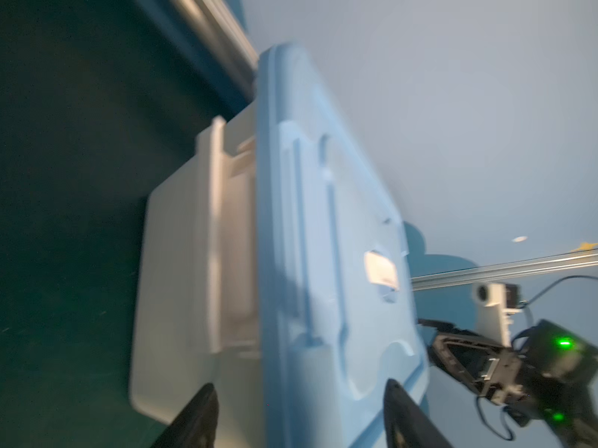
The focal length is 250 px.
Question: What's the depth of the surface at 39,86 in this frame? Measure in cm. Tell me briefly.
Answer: The camera is 19.0cm from the surface at 39,86.

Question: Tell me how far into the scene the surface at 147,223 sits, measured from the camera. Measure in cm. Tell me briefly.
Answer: Its depth is about 22.8cm.

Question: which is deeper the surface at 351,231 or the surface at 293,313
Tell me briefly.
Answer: The surface at 351,231.

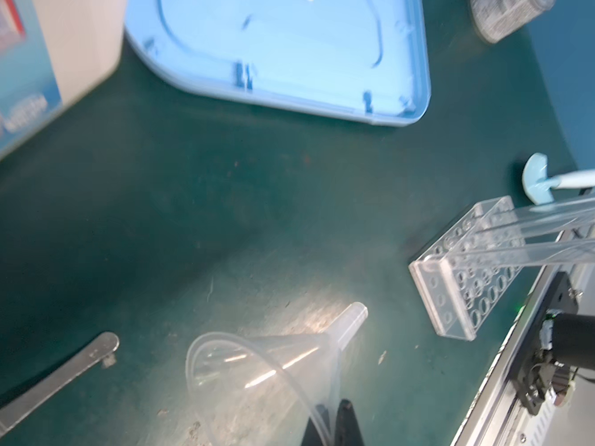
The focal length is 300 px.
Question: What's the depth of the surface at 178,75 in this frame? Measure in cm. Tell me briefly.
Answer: The camera is 18.7cm from the surface at 178,75.

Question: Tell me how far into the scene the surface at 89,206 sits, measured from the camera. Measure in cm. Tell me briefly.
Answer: Its depth is about 16.6cm.

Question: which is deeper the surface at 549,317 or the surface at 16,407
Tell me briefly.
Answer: The surface at 549,317.

